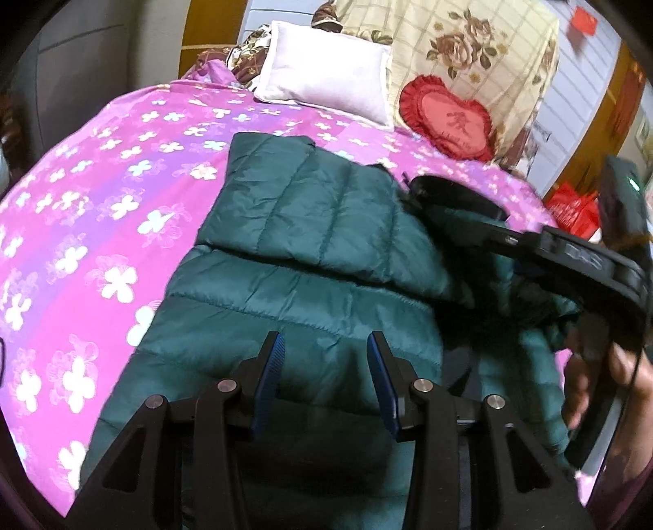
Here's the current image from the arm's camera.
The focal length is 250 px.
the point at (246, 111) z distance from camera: 0.445 m
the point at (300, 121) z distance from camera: 0.459 m
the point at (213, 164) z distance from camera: 0.290 m
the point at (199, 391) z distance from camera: 0.112 m
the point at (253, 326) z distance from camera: 0.147 m
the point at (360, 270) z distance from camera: 0.179 m
